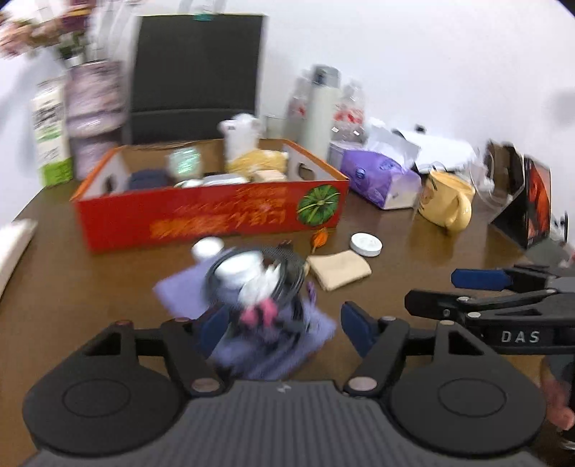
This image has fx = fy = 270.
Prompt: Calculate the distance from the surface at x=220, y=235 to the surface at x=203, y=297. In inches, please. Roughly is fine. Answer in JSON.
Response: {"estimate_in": 4}

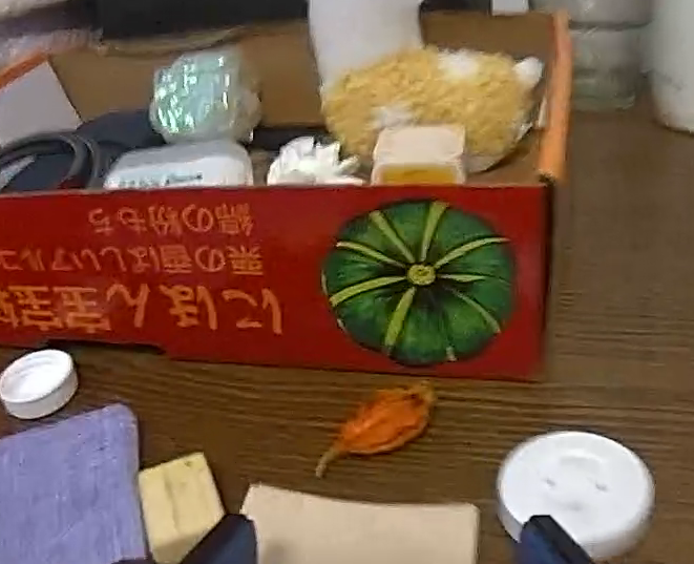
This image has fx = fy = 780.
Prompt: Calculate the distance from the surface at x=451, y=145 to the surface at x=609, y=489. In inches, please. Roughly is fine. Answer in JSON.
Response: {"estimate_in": 7}

